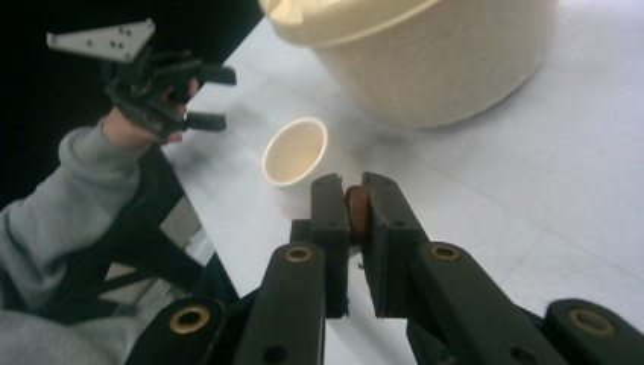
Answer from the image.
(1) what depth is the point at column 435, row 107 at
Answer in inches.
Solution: Roughly 9.2 in.
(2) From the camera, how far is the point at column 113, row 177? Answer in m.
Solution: That's 0.444 m.
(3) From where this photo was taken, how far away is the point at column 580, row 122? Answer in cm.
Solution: Close to 21.9 cm.
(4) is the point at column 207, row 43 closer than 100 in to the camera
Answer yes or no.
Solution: Yes.
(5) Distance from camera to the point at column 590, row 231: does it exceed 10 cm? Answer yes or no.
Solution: Yes.
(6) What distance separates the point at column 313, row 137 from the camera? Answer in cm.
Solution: Its depth is about 28.4 cm.
